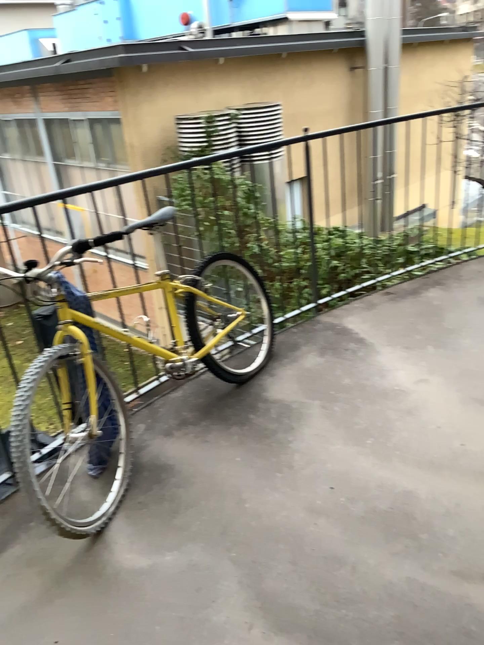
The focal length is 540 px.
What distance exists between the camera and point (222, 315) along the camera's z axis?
2674mm

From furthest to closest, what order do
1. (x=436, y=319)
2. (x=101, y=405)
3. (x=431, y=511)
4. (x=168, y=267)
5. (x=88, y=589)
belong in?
(x=436, y=319)
(x=168, y=267)
(x=101, y=405)
(x=431, y=511)
(x=88, y=589)

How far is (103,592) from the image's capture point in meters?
1.58

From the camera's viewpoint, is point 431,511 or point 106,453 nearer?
point 431,511

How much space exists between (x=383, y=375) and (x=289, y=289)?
810 millimetres

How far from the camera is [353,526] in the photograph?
172 centimetres

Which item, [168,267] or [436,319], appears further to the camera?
[436,319]

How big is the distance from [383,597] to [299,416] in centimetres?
89

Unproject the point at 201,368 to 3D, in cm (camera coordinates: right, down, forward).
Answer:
(-19, 26, 265)

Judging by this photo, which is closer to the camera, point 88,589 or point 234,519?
point 88,589

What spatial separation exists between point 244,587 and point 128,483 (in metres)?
0.63

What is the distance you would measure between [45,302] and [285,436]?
41.8 inches

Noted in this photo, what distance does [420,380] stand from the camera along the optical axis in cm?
245

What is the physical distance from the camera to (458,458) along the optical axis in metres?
1.96

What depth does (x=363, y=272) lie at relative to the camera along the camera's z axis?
3.44 m

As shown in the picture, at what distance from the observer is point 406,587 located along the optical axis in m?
1.52

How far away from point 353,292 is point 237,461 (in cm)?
162

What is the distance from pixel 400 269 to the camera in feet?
11.6

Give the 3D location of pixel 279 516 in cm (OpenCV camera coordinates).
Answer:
(13, 67, 179)

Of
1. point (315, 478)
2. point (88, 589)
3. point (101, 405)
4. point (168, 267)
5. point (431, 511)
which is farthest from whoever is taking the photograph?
point (168, 267)

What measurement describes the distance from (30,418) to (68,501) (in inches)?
15.9

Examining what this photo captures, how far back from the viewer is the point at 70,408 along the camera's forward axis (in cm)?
203

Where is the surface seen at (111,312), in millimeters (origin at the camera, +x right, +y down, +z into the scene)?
(-510, -12, 2102)
